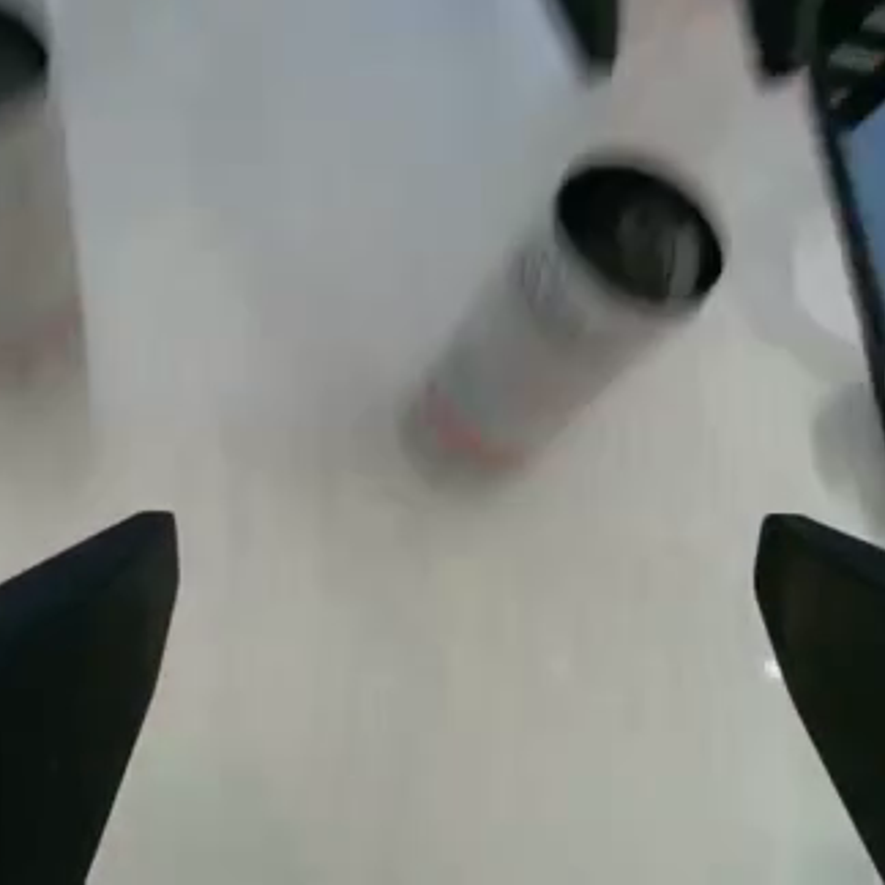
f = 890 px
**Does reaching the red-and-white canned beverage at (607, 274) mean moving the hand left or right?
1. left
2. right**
2.

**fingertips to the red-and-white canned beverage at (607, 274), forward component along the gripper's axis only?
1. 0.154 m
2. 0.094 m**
1.

